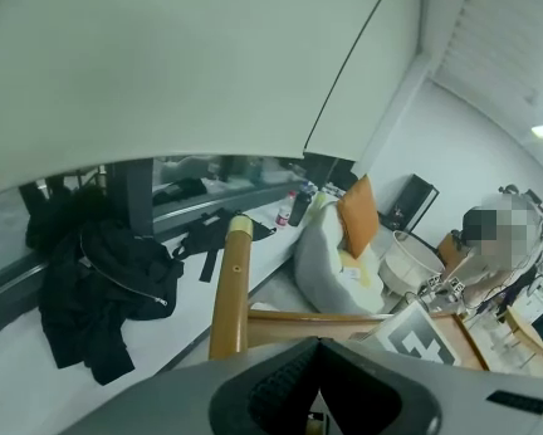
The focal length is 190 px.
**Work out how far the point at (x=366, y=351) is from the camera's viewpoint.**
2.8 in

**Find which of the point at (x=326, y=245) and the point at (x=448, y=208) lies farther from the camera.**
the point at (x=448, y=208)

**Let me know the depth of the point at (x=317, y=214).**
43.6 in

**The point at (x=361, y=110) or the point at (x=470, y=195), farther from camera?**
the point at (x=470, y=195)

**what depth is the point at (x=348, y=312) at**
34.3 in

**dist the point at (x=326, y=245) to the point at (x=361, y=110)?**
49.1 in

